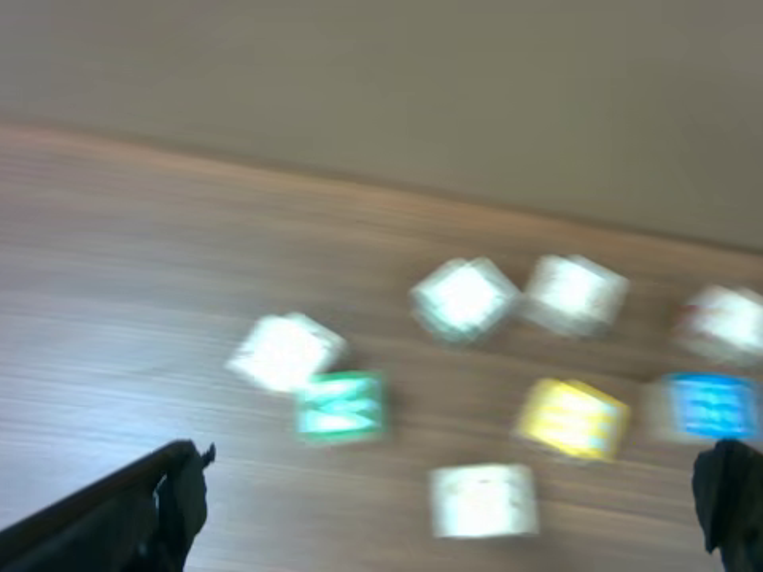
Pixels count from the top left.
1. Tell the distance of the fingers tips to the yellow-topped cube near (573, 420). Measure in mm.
174 mm.
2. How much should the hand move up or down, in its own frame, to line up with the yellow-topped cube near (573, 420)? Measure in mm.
Down: 100 mm.
